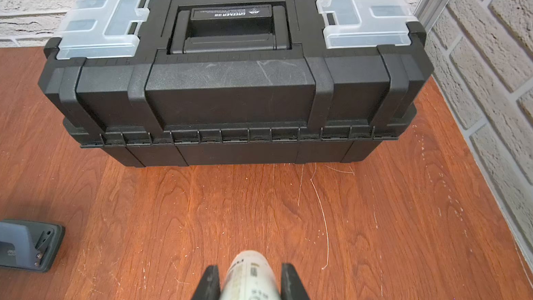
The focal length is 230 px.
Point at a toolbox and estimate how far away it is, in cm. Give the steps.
Location: (230, 89)
Opposite edges: (39, 79), (428, 59)
Apparent size = √((428 - 39)² + (79 - 59)²) = 390 px
Real size ≈ 38.3 cm
Distance = focal length × real size / apparent size = 230 × 38.3 / 390 = 22.6 cm
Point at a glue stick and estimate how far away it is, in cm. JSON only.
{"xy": [251, 298], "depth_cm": 6.4}
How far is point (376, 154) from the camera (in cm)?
36.2
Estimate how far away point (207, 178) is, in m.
0.356
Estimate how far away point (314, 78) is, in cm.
21.6
